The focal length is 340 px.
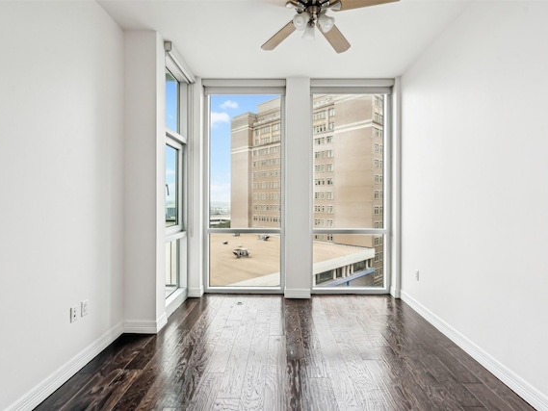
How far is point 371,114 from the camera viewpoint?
435 cm

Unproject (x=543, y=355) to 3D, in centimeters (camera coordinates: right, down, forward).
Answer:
(150, 84, 186)

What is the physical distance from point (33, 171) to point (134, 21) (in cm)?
167

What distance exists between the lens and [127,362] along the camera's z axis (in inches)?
96.2

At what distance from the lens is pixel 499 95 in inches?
88.4

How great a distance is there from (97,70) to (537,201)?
3.10 metres

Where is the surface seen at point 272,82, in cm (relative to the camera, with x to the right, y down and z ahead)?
(-2, -154, 423)

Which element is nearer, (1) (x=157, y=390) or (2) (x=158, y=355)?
(1) (x=157, y=390)

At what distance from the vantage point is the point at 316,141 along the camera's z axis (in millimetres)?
4392

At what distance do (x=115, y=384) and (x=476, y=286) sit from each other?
8.47 feet

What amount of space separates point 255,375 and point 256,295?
206cm

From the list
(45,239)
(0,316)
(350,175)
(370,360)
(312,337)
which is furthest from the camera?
(350,175)

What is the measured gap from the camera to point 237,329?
121 inches

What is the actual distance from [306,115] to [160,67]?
5.89ft

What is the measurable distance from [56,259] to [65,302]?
12.1 inches

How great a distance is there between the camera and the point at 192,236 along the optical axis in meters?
4.17

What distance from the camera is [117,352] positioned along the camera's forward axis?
2608mm

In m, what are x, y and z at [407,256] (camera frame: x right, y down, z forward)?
(1.55, 0.59, 3.88)

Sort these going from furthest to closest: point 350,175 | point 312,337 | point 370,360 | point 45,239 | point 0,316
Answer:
1. point 350,175
2. point 312,337
3. point 370,360
4. point 45,239
5. point 0,316

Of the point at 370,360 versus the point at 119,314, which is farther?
the point at 119,314

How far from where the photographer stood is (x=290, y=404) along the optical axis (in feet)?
6.29

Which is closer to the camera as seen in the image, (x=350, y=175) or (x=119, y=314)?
(x=119, y=314)

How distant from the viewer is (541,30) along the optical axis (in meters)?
1.89
